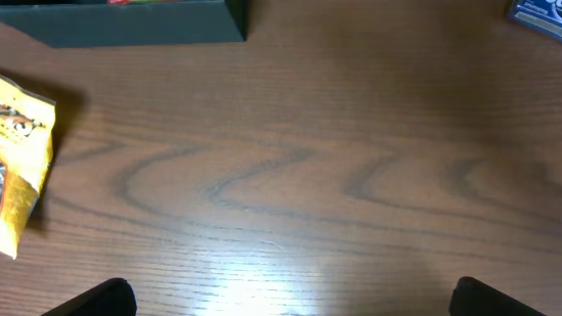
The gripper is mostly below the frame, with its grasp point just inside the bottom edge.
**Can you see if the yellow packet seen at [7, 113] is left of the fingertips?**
Yes.

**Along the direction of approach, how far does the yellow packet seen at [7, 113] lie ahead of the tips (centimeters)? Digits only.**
23.6

